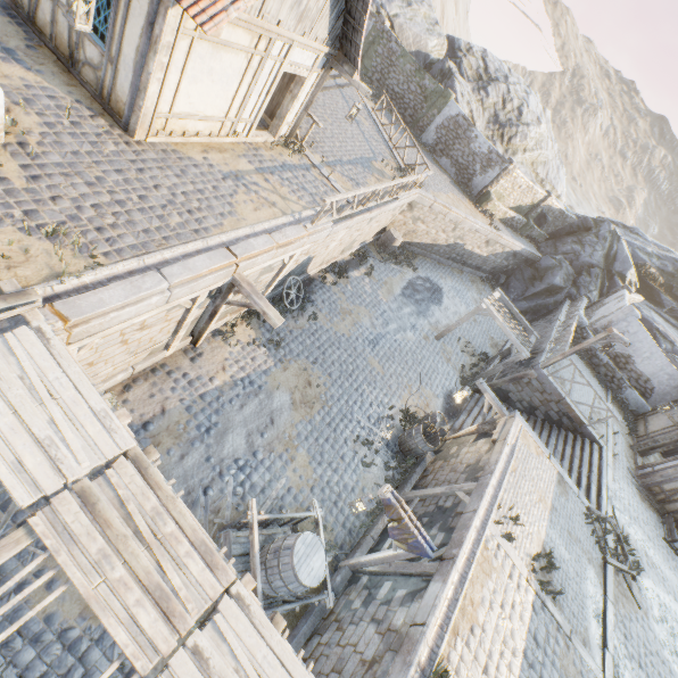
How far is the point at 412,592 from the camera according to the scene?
23.8 ft

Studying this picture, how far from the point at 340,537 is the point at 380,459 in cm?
290

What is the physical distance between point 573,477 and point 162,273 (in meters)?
14.7

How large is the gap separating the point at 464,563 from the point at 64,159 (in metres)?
10.8

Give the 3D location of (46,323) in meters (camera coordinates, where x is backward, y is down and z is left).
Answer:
(-4.85, -0.20, 3.85)

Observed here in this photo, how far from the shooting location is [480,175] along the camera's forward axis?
24.0 meters

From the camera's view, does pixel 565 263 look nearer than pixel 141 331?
No

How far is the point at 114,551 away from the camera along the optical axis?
4080 mm

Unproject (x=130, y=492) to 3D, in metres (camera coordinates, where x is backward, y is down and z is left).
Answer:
(-4.45, 1.84, 2.51)

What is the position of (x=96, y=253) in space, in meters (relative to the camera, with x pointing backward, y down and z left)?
(-6.12, -1.44, 4.05)

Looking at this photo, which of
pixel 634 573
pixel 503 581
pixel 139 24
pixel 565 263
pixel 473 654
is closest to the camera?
pixel 473 654

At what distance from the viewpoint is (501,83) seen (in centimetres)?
2939

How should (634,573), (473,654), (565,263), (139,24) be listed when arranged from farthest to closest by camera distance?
(565,263), (634,573), (139,24), (473,654)

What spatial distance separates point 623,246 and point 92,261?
110 feet

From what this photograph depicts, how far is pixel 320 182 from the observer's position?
12.4 metres

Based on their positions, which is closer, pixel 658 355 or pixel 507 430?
pixel 507 430

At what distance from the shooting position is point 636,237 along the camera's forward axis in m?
31.8

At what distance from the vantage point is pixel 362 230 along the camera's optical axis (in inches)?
614

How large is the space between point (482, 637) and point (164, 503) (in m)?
6.14

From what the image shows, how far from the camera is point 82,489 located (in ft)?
13.7

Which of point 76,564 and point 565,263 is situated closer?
point 76,564

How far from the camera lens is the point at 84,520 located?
405cm

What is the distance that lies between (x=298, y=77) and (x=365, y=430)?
11.1m
